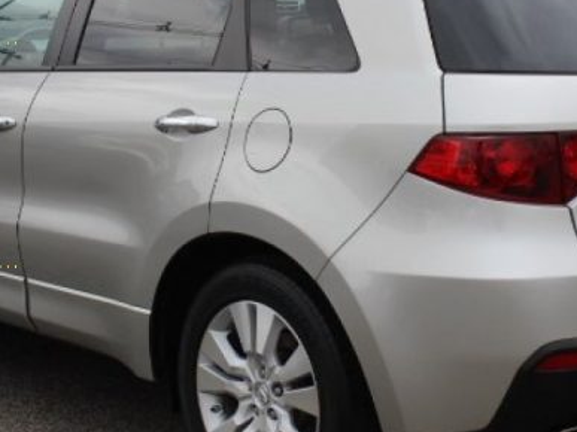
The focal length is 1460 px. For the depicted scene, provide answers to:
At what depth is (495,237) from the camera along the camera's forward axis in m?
3.58

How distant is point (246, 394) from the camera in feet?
13.6

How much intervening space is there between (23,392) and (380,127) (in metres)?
2.31

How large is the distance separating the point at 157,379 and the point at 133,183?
616mm

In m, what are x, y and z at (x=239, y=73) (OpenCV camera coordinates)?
(-0.14, -0.41, 4.22)

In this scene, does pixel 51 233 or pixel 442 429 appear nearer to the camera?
pixel 442 429

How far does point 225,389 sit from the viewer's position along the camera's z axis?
422 cm

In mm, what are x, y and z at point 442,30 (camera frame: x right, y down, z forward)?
(397, -479, 3771)

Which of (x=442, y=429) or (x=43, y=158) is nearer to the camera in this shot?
(x=442, y=429)

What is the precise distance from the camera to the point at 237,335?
420cm

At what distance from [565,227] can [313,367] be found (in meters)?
0.79

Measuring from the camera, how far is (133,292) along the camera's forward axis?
4.45m

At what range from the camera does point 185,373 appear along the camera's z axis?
4355 mm

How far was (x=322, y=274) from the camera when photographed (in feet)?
12.5

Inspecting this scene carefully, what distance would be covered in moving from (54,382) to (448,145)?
2.51m

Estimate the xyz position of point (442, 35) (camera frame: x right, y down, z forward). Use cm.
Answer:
(40, -47, 377)

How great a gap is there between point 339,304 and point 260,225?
0.35m

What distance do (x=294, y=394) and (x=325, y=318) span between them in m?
0.25

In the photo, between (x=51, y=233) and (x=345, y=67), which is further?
(x=51, y=233)

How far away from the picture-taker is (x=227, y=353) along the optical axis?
4.20 m

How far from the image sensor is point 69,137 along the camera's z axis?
4.65m
